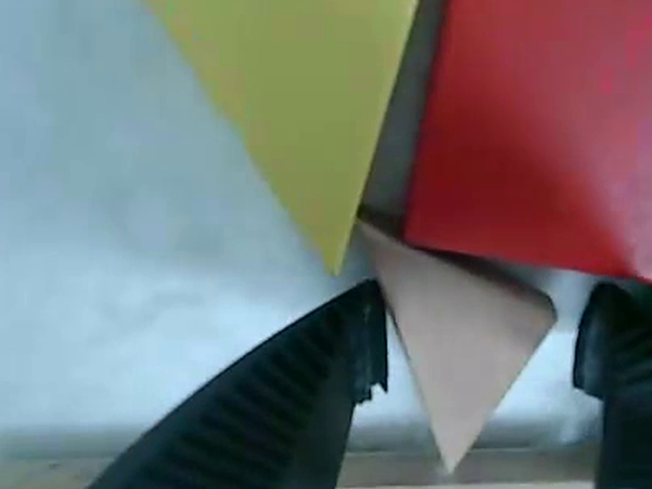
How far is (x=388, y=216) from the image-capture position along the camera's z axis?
0.118m

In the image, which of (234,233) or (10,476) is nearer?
(234,233)

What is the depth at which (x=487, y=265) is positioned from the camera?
0.118 m

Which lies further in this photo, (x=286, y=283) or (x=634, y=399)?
(x=286, y=283)

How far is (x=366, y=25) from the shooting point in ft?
0.307

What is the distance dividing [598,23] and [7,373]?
0.366ft

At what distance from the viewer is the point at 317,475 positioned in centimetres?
10.4

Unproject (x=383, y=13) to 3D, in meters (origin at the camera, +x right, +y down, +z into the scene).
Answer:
(0.007, -0.029, 0.093)

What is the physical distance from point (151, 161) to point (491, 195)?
5.0 cm

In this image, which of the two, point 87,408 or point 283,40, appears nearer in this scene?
point 283,40

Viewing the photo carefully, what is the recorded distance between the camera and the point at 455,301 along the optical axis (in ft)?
0.375

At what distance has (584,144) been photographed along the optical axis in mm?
101

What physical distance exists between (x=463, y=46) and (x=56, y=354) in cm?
8.5

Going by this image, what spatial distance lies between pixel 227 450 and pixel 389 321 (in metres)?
0.042

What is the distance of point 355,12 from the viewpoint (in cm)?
9.3

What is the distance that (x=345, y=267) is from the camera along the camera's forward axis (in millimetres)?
123

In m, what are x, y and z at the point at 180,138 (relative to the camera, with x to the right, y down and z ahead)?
(-0.021, -0.015, 0.110)

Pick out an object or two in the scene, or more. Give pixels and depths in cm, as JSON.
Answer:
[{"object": "small pale wooden triangle", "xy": [455, 329], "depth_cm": 11.6}, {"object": "large red triangle", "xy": [582, 84], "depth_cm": 9.7}]
